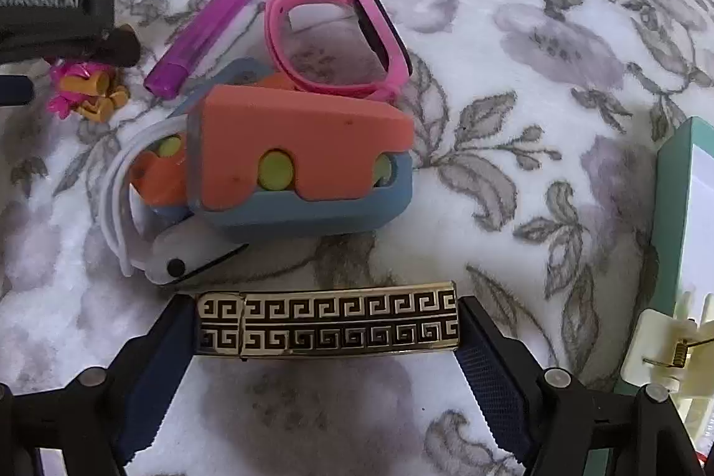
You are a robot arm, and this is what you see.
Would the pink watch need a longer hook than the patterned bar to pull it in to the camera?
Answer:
Yes.
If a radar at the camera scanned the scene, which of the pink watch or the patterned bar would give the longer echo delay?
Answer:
The pink watch.
